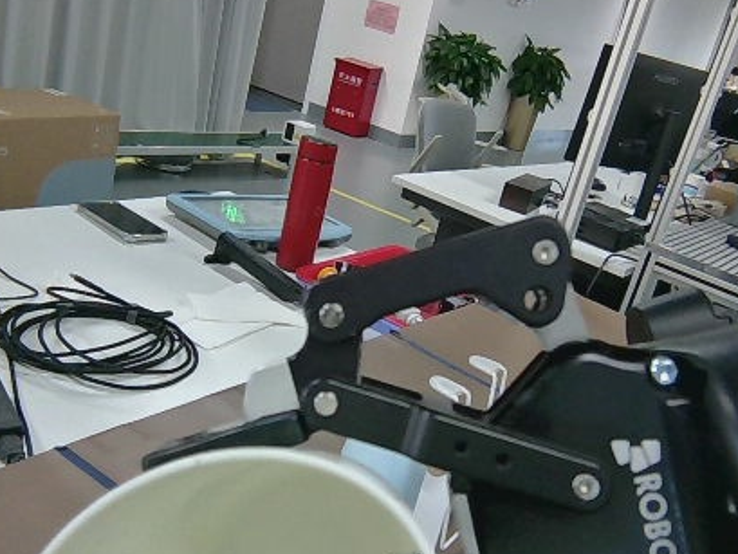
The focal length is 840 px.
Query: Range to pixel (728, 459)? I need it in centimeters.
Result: 15.8
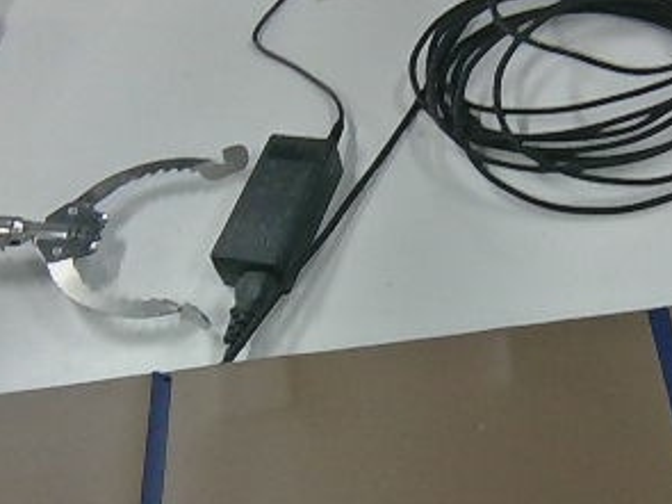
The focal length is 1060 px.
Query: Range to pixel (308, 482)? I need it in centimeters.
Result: 46.2
